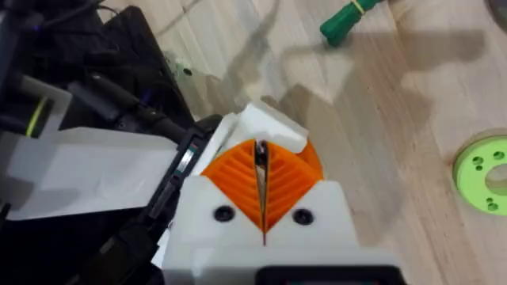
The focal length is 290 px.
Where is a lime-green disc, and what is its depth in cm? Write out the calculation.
Position in the image: (485, 154)
Opposite edges: (480, 140), (480, 210)
Apparent size = 210 - 140 = 70 px
Actual size ≈ 7.9 cm
Distance from the camera = focal length × actual size / apparent size = 290 × 7.9 / 70 = 32.7 cm
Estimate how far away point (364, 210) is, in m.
0.388
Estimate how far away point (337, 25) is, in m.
0.317
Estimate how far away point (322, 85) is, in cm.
36.0
